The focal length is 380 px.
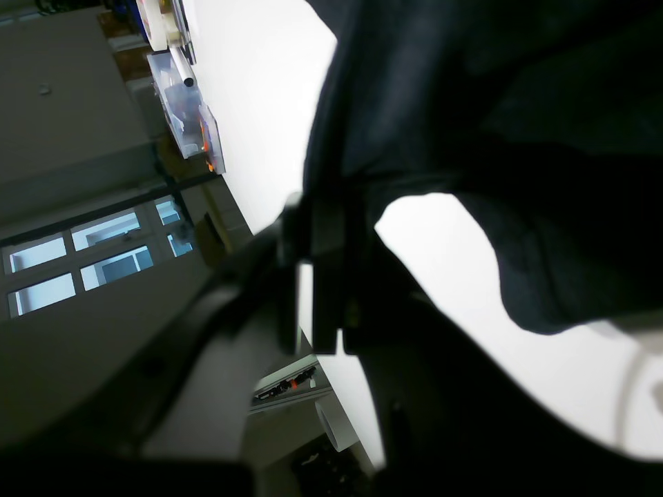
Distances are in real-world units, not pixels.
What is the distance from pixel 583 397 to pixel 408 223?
117mm

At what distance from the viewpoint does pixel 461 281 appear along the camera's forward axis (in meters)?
0.197

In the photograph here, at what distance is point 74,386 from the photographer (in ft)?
6.743

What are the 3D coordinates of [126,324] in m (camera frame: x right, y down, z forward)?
(-1.238, 0.462, 2.223)

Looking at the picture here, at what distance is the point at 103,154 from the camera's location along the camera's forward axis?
2.809 m

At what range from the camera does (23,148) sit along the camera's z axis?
2744 mm

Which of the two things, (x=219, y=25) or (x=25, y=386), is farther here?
(x=25, y=386)

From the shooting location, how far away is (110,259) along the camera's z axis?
283.9cm

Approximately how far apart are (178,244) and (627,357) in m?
3.129

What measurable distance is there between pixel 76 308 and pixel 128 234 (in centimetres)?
86.8

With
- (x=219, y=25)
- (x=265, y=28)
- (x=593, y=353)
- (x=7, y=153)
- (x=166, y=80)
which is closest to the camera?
(x=593, y=353)

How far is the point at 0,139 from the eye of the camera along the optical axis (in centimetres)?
274.4

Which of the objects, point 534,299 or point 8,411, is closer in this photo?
point 534,299

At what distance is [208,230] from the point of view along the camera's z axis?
2.384 metres

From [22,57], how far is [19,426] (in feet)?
9.702

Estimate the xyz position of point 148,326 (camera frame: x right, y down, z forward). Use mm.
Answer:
(-1106, 475, 2231)

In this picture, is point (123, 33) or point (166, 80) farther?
point (123, 33)

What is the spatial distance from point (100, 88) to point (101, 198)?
0.952m

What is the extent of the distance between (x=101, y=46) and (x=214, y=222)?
2257mm

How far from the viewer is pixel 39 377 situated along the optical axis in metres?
2.060

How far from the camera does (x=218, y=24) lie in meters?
0.414

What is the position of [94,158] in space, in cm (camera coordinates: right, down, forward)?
(-179.2, -68.3, 278.8)

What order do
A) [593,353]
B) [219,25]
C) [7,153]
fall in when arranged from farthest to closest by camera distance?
[7,153], [219,25], [593,353]
